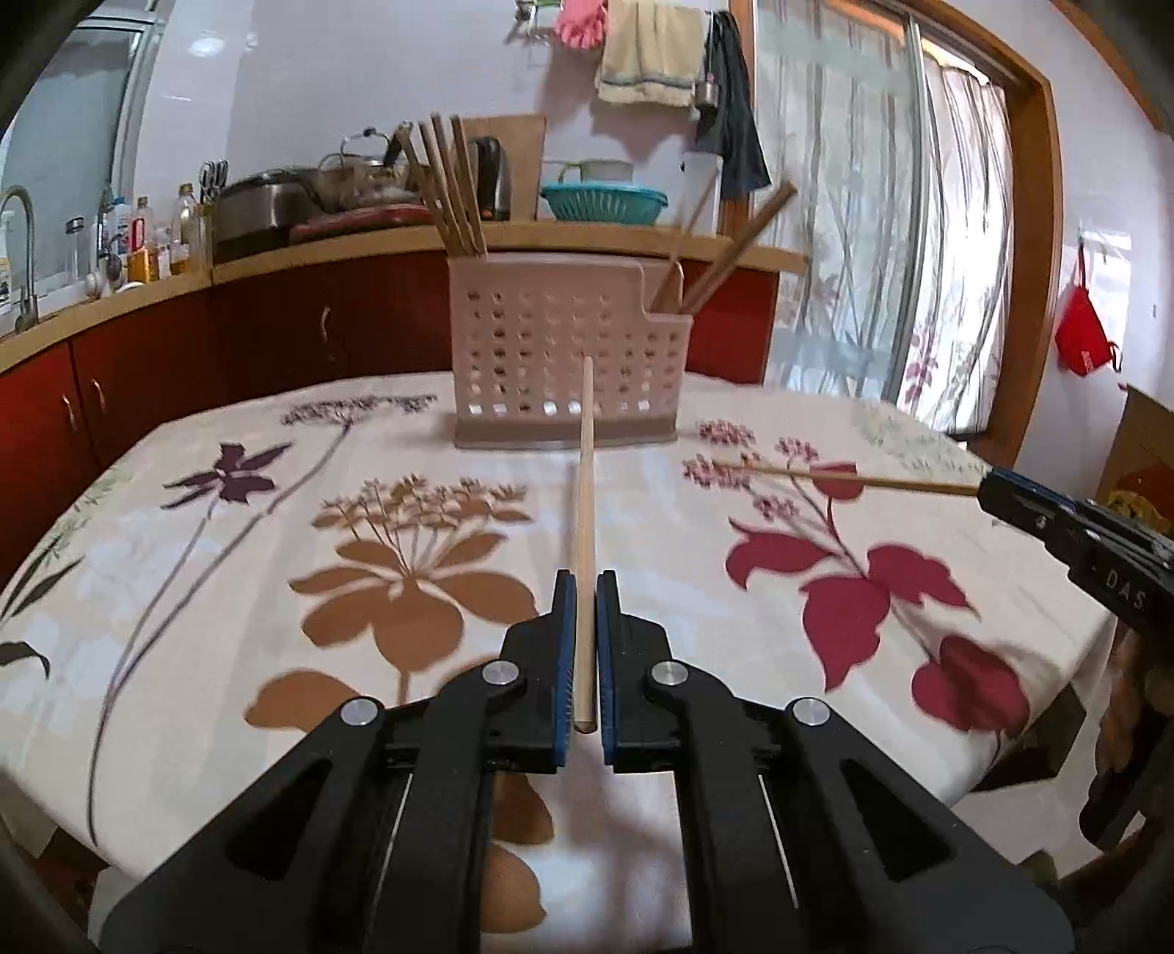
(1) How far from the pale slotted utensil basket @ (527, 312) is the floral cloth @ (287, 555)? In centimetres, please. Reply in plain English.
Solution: Between the floral cloth @ (287, 555) and the pale slotted utensil basket @ (527, 312), the distance is 22.3 cm.
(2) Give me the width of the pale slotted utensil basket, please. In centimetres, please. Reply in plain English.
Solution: Edge to edge, the pale slotted utensil basket spans 17.9 cm.
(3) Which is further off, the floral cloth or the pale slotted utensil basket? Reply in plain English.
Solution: Out of the floral cloth and the pale slotted utensil basket, the one further from the camera is the pale slotted utensil basket.
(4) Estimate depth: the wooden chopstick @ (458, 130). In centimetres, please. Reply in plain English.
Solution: From where the picture was taken, the wooden chopstick @ (458, 130) is about 20.8 cm away.
